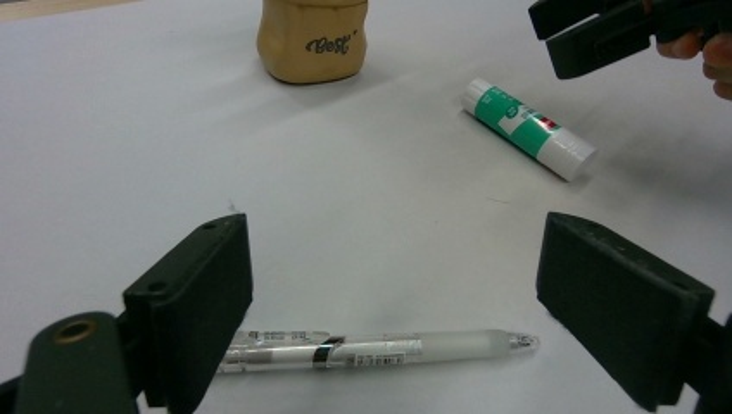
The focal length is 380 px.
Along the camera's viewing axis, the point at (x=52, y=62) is 26.9cm out.
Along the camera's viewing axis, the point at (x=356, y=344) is 14.9cm out.
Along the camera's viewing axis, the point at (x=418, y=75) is 32.2cm out.
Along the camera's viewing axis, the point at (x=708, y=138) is 30.7cm out.
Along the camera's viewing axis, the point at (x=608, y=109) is 32.1cm out.
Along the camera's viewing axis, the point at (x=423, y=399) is 14.6cm out.
